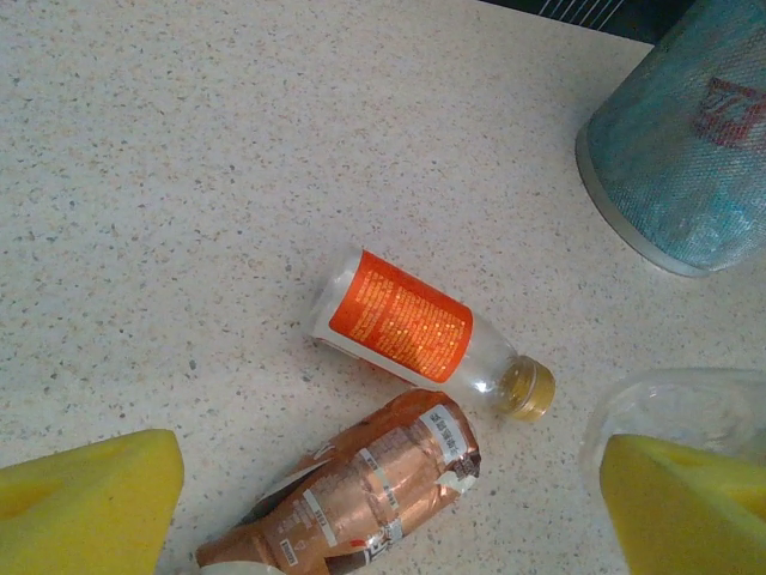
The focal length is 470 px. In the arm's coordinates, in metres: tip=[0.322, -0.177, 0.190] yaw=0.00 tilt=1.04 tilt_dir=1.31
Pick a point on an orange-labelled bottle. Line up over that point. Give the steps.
Orange-labelled bottle: at (401, 327)
Going straight down, the gripper lands at: (262, 507)
Error right in the picture ≈ 0.058 m
Error up in the picture ≈ 0.088 m
Picture right, in the arm's axes = (cos(yaw), sin(yaw)) = (cos(0.00), sin(0.00)) = (1.000, 0.000)
Picture up, in the arm's axes = (-sin(yaw), cos(yaw)) = (0.000, 1.000)
Move = error right × picture right + error up × picture up = 0.058 × (1.000, 0.000) + 0.088 × (0.000, 1.000) = (0.058, 0.088) m
Goal = tip + move = (0.322, -0.177) + (0.058, 0.088) = (0.380, -0.089) m
Length of the move = √(0.058² + 0.088²) = 0.105 m
Already lined up (within 0.02 m)? 0.105 ≥ 0.02, so no
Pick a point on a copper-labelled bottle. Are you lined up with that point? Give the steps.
Copper-labelled bottle: at (360, 496)
Going straight down, the gripper lands at: (262, 507)
Error right in the picture ≈ 0.039 m
Error up in the picture ≈ 0.005 m
Picture right, in the arm's axes = (cos(yaw), sin(yaw)) = (cos(0.00), sin(0.00)) = (1.000, 0.000)
Picture up, in the arm's axes = (-sin(yaw), cos(yaw)) = (0.000, 1.000)
Move = error right × picture right + error up × picture up = 0.039 × (1.000, 0.000) + 0.005 × (0.000, 1.000) = (0.039, 0.005) m
Goal = tip + move = (0.322, -0.177) + (0.039, 0.005) = (0.361, -0.172) m
Length of the move = √(0.039² + 0.005²) = 0.039 m
Lined up (within 0.02 m)? 0.039 ≥ 0.02, so no
